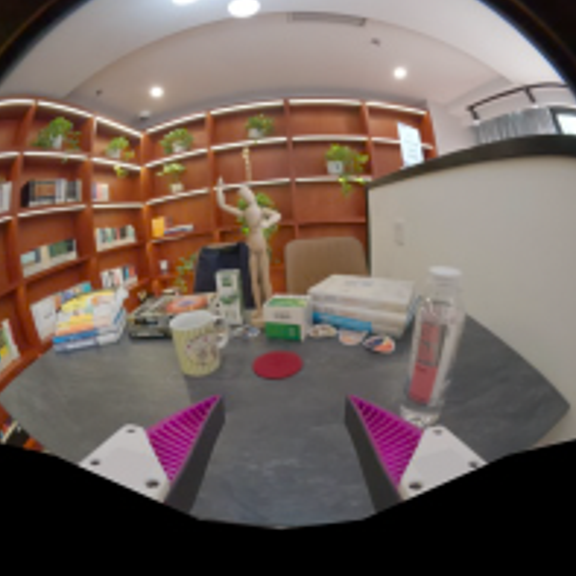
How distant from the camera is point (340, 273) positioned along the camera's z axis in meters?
1.19

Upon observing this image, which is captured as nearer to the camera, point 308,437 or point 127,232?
point 308,437

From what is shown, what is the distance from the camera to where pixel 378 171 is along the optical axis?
7.668 ft

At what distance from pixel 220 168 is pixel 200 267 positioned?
5.490 ft

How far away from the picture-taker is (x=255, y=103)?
2088mm

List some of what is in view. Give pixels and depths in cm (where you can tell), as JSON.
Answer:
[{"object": "small red coaster", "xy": [279, 364], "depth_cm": 43.8}, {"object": "pale cup", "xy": [200, 343], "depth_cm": 39.8}, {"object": "grey table", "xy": [282, 440], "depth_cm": 27.0}, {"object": "white box", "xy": [361, 302], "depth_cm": 52.8}, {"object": "clear plastic bottle", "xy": [431, 343]}]

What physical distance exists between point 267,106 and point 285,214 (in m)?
1.21

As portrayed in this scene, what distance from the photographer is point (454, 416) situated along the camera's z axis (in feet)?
0.84

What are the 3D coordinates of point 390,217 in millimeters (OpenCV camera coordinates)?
(473, -327, 1086)

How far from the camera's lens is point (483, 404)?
0.839 ft

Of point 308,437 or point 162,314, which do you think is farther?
point 162,314

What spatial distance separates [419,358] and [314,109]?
279.4 cm

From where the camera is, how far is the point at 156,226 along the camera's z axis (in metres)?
2.43

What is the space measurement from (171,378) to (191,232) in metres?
2.38

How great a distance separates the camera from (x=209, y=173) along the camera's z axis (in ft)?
7.51

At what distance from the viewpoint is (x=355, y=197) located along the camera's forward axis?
2420 mm

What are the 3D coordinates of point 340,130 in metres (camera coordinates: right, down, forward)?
(0.560, -1.665, 2.273)

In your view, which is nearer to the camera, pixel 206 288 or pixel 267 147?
pixel 206 288
